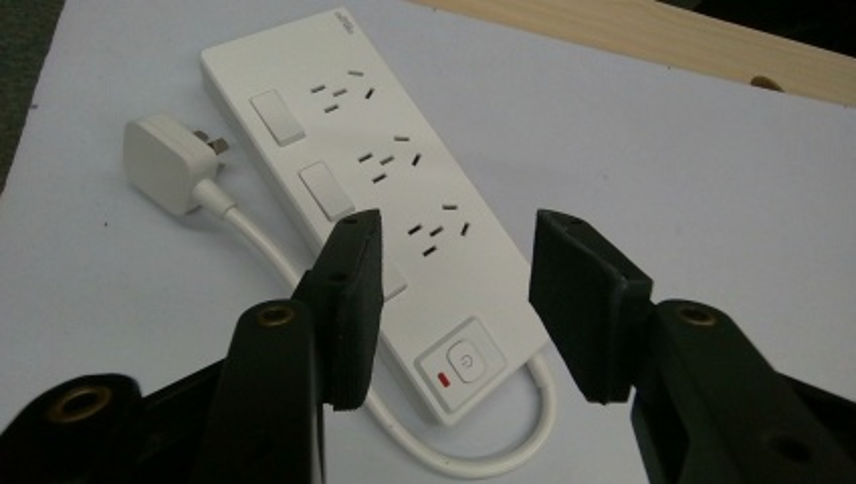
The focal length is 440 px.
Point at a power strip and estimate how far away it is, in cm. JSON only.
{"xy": [303, 85], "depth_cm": 22.3}
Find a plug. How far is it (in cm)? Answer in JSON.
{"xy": [168, 154], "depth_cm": 18.2}
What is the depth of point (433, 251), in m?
0.215
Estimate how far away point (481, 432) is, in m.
0.217
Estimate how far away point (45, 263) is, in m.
0.186
